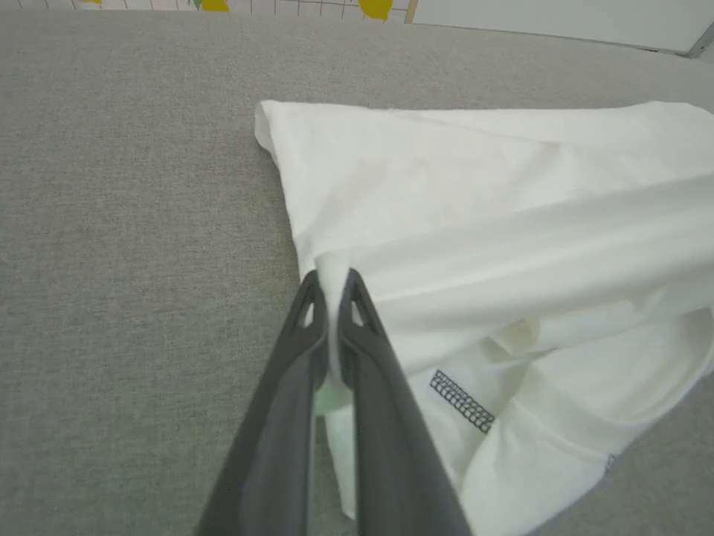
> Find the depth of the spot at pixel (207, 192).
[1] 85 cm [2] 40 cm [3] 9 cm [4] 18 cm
4
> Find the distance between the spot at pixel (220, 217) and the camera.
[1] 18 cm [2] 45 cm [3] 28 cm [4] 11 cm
1
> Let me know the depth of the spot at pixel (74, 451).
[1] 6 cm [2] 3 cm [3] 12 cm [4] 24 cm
3
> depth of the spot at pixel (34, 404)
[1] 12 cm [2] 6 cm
1
